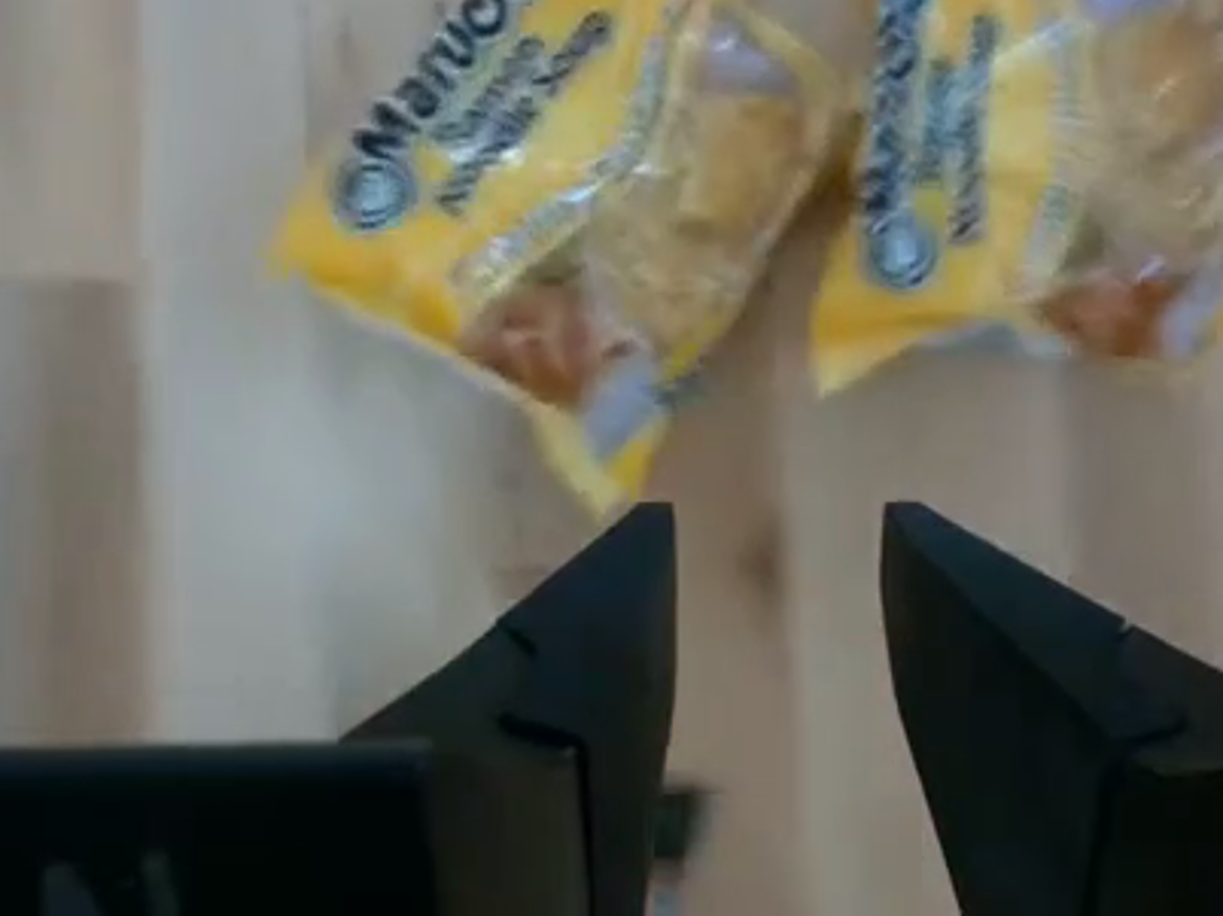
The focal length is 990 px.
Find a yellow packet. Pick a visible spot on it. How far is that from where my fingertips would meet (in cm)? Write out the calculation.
Where the fingertips would meet: pixel (778, 552), depth ~ 11.0 cm
Yellow packet: pixel (540, 217), depth ~ 24.7 cm
Ahead = object depth - fingertip depth = 24.7 - 11.0 = 13.7 cm
Right of the fingertips ~ -4.7 cm
Down from the fingertips ~ -6.0 cm
Straight-line distance = sqrt(ahead**2 + right**2 + down**2) = sqrt(13.7**2 + (-4.7)**2 + (-6.0)**2) = 15.7 cm
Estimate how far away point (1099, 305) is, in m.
0.25
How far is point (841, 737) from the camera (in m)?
0.28
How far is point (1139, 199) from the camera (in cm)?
25.6
